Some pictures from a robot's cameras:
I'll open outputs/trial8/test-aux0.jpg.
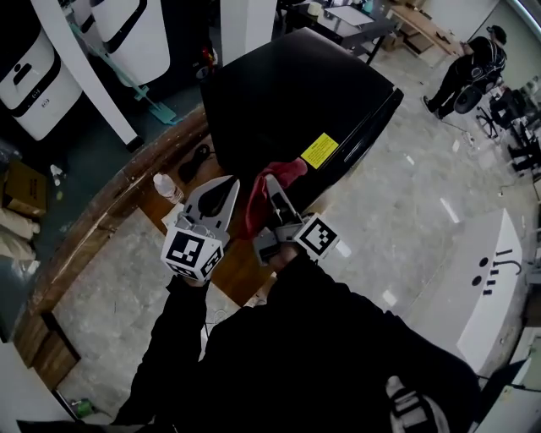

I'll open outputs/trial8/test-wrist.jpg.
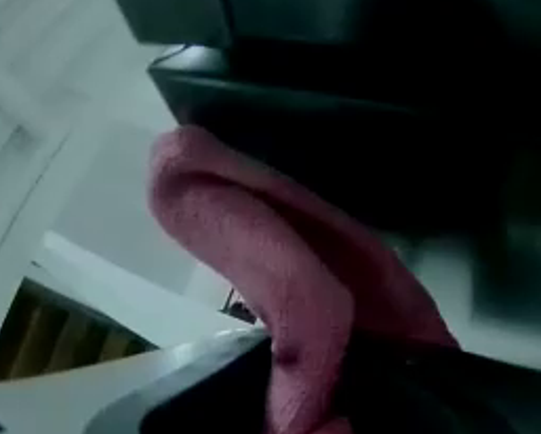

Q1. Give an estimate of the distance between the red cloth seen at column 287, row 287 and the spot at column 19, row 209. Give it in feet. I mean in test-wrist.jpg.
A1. 5.9 ft.

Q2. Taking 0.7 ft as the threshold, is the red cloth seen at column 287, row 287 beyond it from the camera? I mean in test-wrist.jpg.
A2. No.

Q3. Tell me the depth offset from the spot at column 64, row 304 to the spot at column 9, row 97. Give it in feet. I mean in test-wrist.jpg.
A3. -1.4 ft.

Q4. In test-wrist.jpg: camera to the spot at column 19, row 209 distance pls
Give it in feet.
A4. 4.6 ft.

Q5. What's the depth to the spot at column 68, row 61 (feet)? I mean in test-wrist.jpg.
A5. 4.9 ft.

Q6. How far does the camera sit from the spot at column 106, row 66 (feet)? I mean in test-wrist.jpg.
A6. 5.1 ft.

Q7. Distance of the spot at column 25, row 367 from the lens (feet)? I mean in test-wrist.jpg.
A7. 5.3 ft.

